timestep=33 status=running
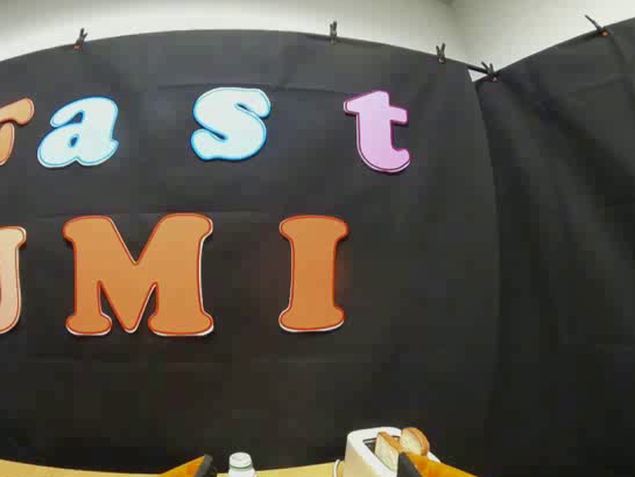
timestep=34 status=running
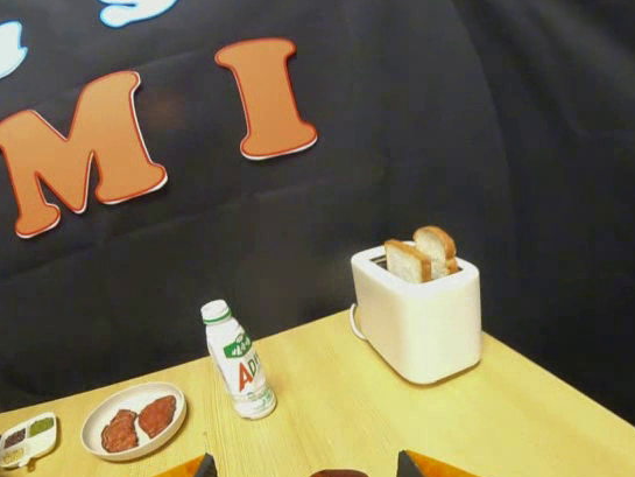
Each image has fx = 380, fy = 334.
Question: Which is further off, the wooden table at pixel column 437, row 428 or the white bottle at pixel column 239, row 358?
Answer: That's the white bottle.

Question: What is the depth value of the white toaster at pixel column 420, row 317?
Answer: I'd estimate 42.2 cm.

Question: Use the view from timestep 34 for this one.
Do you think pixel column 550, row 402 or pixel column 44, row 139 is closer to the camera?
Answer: Pixel column 550, row 402.

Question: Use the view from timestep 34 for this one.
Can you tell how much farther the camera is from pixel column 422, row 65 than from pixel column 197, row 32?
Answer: Around 11.0 cm, I think.

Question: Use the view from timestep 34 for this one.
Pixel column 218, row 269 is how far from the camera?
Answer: 76.5 cm.

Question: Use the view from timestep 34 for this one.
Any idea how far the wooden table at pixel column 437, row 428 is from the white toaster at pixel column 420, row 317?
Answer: ~15.1 cm

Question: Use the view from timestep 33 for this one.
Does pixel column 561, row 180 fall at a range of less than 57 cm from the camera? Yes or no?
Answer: no

